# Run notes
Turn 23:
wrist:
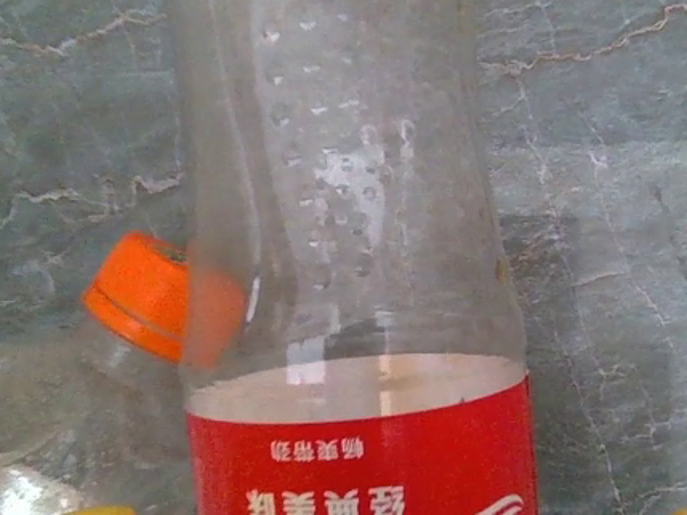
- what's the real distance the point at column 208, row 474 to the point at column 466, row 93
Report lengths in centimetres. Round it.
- 10 cm
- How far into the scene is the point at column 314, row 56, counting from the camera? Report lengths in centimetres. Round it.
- 15 cm
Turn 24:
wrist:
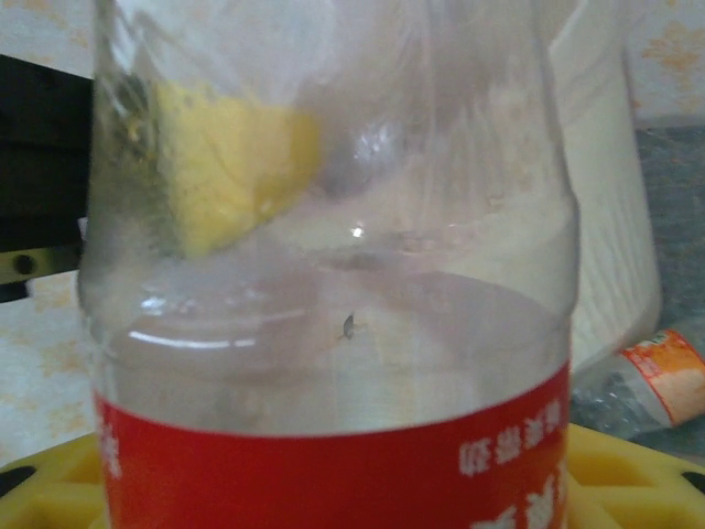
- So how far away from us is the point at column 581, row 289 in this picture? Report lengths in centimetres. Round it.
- 27 cm
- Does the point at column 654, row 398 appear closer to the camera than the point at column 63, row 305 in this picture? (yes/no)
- yes
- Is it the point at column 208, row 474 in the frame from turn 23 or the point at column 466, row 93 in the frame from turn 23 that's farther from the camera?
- the point at column 466, row 93 in the frame from turn 23
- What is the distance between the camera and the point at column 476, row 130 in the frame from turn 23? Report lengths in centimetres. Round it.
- 14 cm
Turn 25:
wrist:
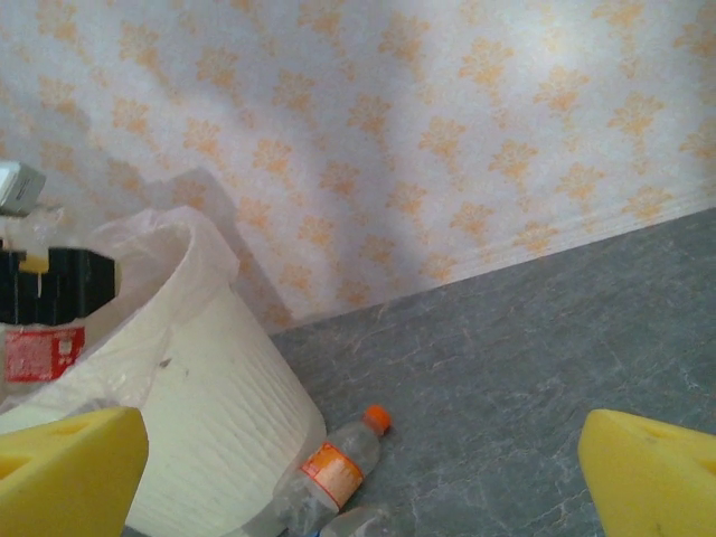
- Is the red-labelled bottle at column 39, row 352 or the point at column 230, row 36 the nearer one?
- the red-labelled bottle at column 39, row 352
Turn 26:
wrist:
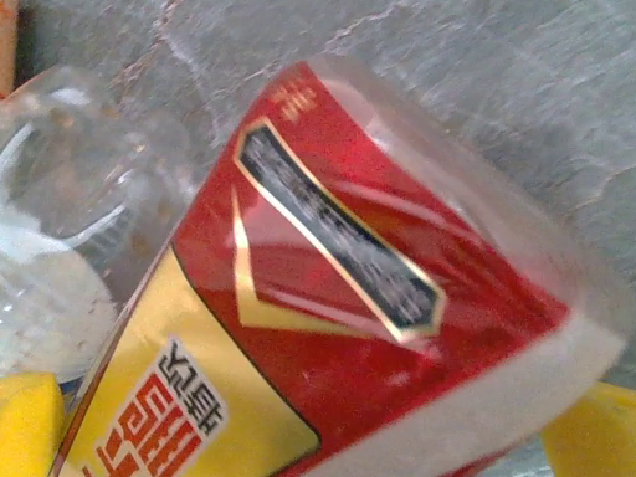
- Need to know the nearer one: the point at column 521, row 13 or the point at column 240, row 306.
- the point at column 240, row 306
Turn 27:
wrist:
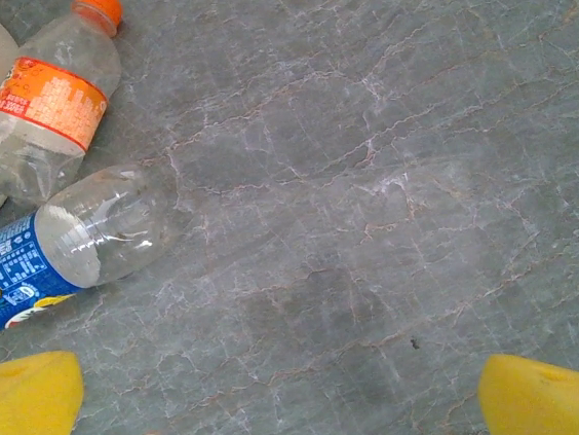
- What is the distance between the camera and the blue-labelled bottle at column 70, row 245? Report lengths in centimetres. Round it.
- 23 cm
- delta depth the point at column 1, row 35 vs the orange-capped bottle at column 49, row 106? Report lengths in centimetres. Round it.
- 4 cm
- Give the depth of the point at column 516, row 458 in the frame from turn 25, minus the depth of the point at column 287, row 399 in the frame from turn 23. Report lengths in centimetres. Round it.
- 33 cm
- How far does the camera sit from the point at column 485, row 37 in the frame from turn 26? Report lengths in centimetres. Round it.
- 12 cm
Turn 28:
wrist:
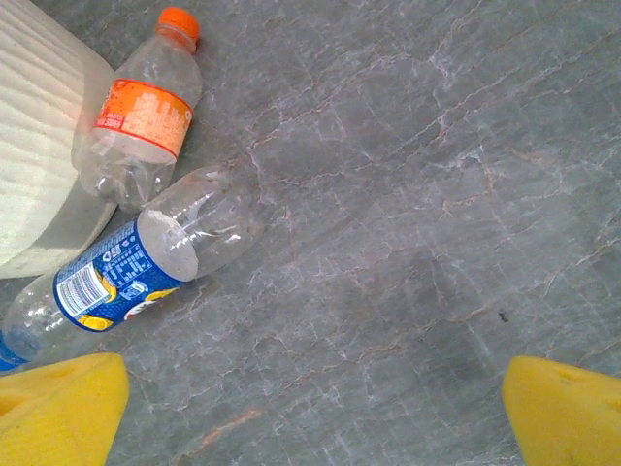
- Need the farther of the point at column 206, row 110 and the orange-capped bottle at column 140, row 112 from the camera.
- the point at column 206, row 110
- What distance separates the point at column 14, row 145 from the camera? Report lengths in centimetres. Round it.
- 23 cm
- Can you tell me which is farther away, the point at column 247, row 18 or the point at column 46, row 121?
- the point at column 247, row 18
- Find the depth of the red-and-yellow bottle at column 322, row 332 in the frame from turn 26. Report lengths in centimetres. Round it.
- 7 cm
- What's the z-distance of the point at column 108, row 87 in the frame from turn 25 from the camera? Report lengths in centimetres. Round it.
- 54 cm
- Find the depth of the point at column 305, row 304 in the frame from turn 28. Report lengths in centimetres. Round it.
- 27 cm
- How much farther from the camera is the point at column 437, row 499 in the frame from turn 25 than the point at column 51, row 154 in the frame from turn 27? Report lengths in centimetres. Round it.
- 18 cm
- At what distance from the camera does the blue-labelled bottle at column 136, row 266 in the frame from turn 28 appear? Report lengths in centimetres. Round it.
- 24 cm
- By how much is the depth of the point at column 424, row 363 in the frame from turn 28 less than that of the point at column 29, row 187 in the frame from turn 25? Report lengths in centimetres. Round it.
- 12 cm
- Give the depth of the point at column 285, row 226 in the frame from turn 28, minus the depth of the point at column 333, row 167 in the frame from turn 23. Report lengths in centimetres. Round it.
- 14 cm
